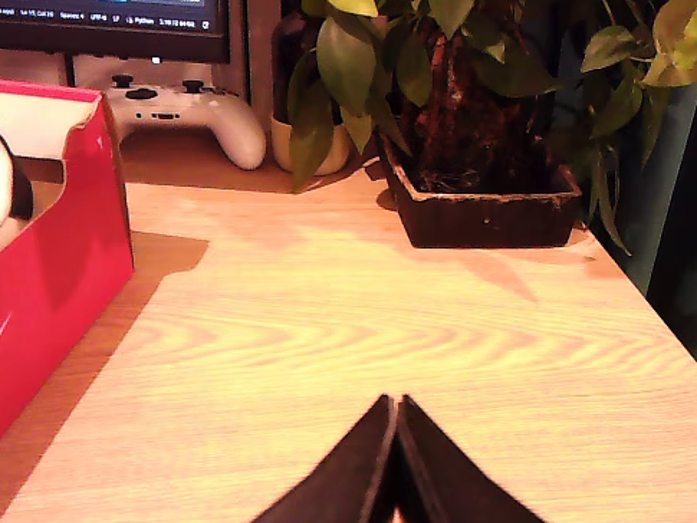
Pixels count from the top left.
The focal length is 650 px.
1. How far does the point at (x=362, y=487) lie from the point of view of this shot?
about 9.1 cm
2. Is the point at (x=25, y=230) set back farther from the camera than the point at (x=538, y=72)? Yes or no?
no
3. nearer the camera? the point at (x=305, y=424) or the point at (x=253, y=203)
the point at (x=305, y=424)
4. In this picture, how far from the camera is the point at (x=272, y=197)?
about 51.1 cm
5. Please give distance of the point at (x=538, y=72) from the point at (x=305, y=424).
about 26.3 cm
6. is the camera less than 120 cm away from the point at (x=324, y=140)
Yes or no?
yes
